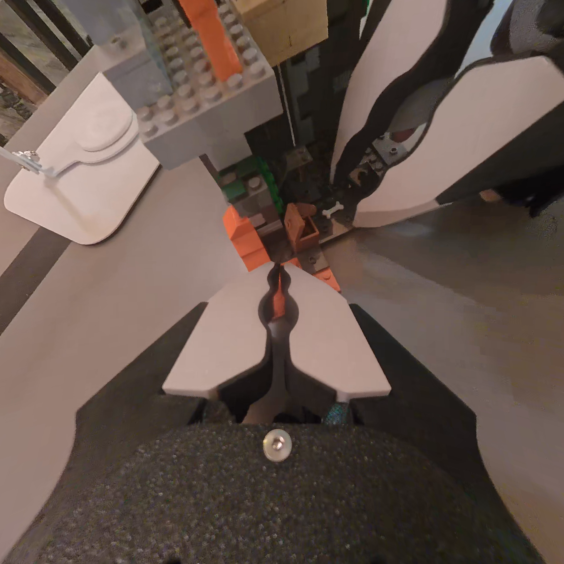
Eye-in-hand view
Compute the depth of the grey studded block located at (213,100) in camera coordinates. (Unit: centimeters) 7.6
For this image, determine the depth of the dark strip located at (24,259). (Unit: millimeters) 215
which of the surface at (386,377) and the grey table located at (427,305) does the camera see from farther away grey table located at (427,305)
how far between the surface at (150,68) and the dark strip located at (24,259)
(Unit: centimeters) 24.3
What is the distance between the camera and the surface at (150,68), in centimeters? 7.4
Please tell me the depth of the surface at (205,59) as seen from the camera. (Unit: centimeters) 8.2
